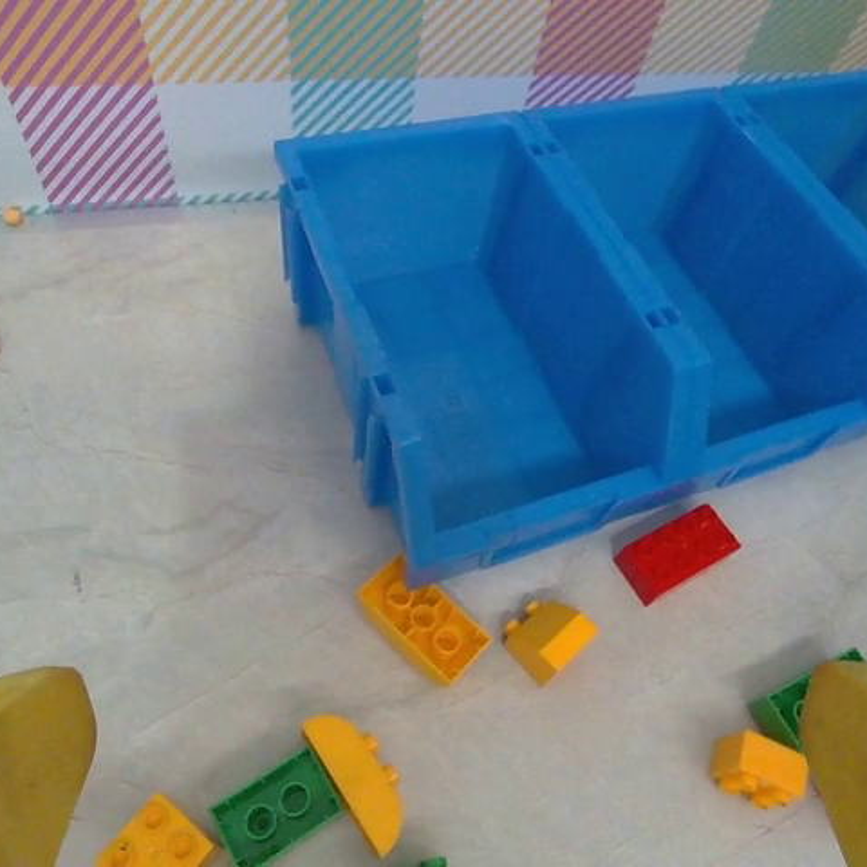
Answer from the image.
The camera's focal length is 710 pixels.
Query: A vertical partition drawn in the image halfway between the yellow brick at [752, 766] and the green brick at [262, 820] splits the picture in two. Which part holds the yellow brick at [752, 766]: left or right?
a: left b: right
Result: b
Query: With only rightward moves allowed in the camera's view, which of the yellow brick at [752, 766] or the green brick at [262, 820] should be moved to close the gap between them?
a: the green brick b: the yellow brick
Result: a
